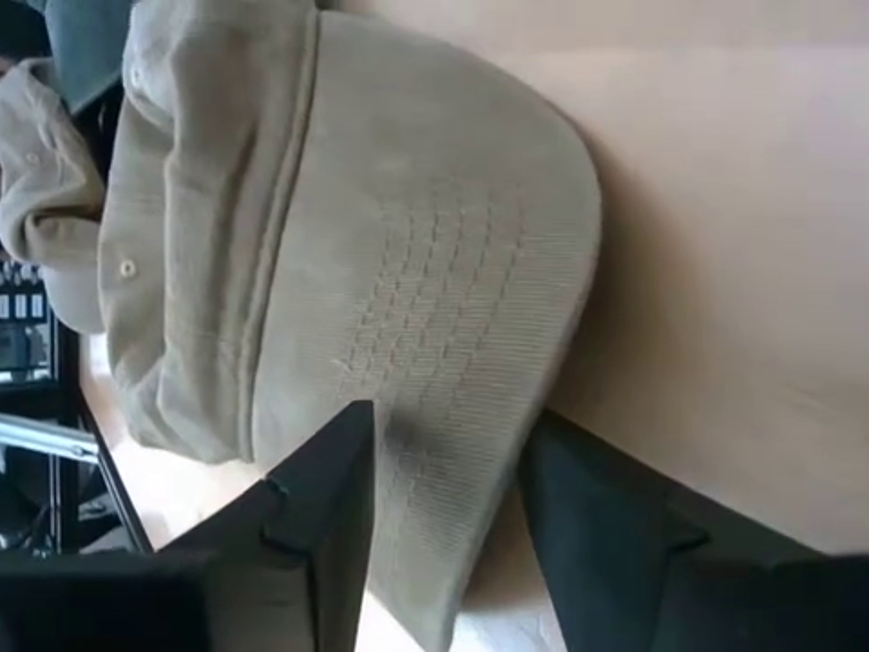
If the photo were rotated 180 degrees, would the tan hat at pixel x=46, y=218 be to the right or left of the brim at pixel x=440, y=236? Right
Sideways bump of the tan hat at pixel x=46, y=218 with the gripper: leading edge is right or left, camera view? Left
